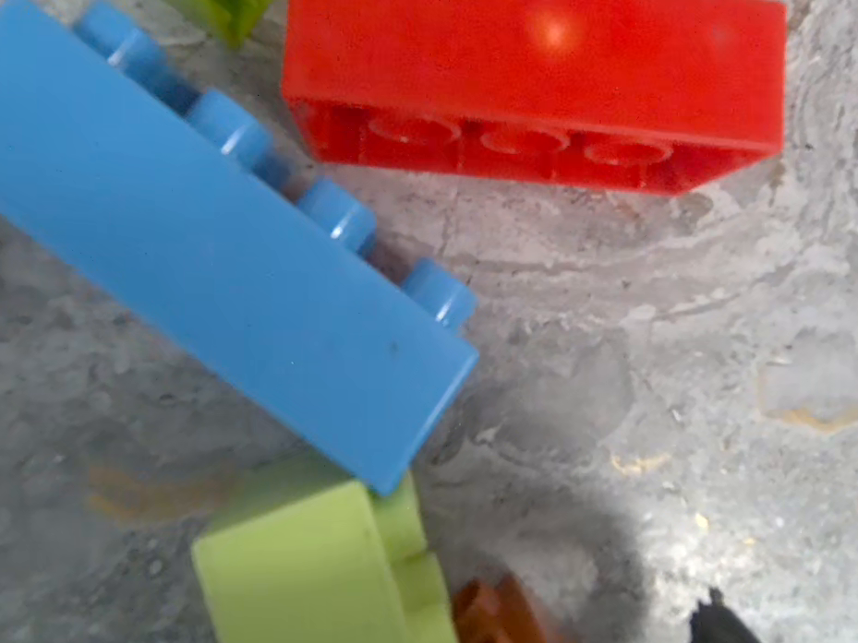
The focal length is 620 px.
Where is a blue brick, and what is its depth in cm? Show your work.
Position in the image: (137, 178)
Edge pixels: (139, 316), (270, 140)
Size in pixels = √((270 − 139)² + (316 − 140)²) = 219 px
Physical size ≈ 2.4 cm
Depth = focal length × physical size / size in pixels = 620 × 2.4 / 219 = 6.8 cm
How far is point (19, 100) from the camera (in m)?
0.07
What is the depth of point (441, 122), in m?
0.09
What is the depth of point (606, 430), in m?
0.11
